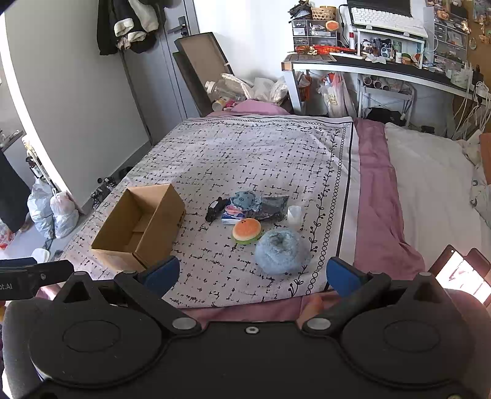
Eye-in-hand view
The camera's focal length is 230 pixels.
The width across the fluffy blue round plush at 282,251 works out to 9.0 cm.
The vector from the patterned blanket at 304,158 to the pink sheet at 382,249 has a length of 36.0 cm.
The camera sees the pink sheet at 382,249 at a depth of 37.4 cm.
